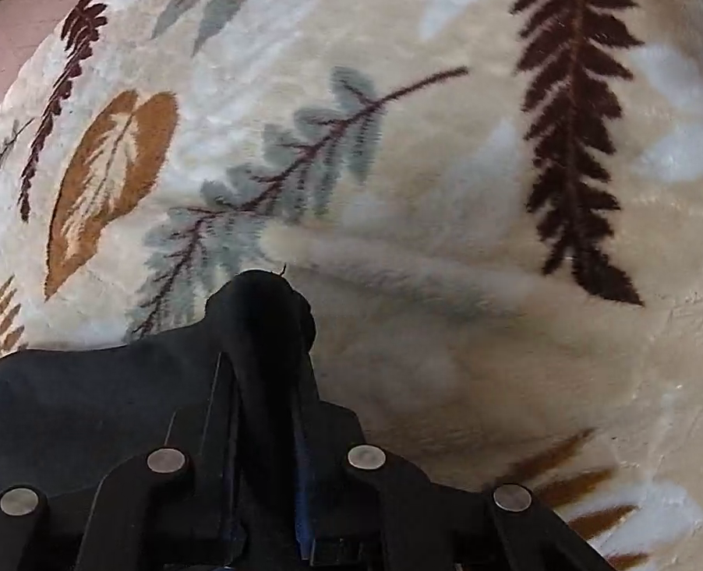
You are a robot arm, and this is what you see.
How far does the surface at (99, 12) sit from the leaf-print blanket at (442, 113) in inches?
I get 13.5 in.
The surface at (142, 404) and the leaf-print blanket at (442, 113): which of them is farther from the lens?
Looks like the surface at (142, 404).
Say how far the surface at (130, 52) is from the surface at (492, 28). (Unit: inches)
My estimate is 10.3 in.
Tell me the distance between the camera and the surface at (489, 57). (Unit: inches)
About 6.7 in from the camera.
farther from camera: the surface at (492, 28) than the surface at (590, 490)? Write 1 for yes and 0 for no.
1
